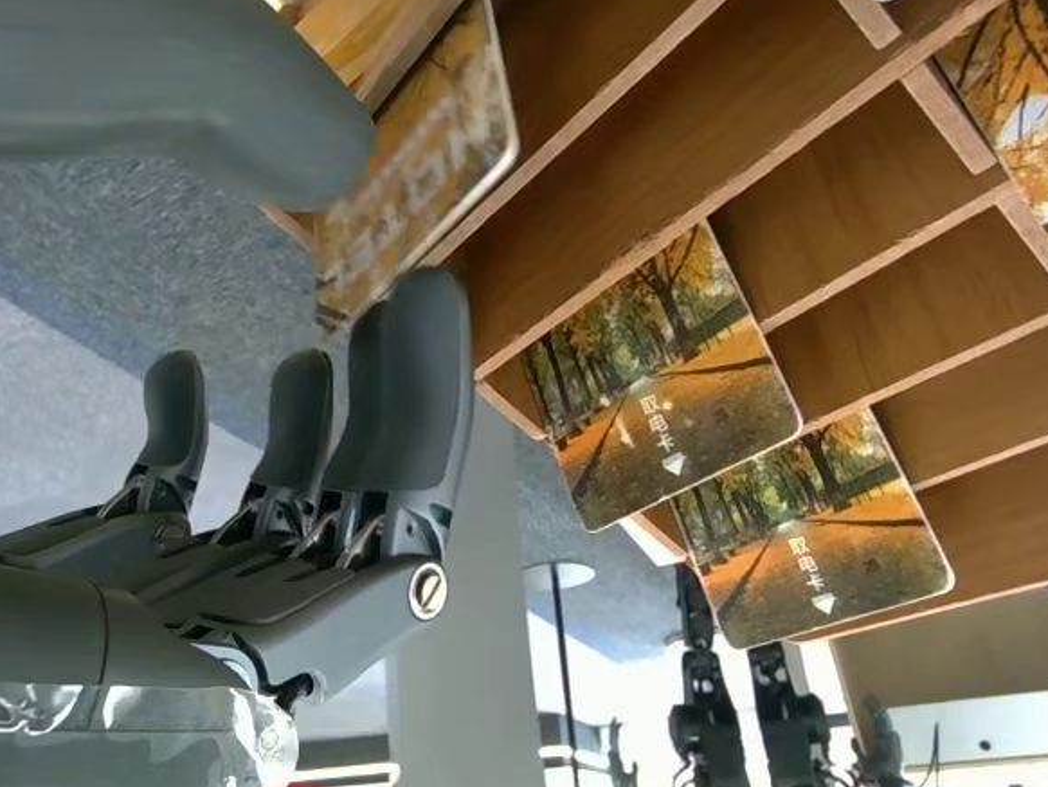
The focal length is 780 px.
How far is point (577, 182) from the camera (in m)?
0.156
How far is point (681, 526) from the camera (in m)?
0.186
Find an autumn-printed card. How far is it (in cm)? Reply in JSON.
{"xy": [656, 375], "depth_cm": 15.7}
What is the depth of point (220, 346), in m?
1.640
